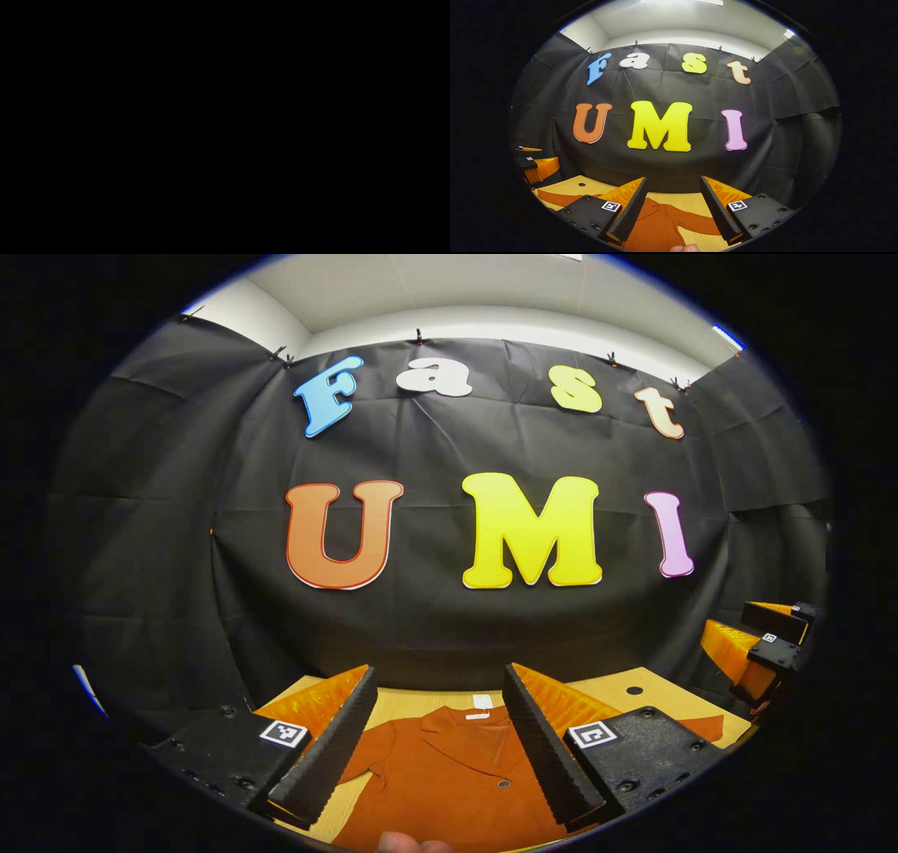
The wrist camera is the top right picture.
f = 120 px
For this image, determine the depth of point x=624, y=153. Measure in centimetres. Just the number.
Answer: 58.6
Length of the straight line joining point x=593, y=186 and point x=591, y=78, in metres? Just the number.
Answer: 0.921
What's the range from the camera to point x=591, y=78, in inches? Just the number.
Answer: 25.9
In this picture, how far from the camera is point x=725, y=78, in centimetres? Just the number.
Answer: 72.1
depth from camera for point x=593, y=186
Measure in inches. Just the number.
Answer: 20.4
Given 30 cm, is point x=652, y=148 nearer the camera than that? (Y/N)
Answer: N.
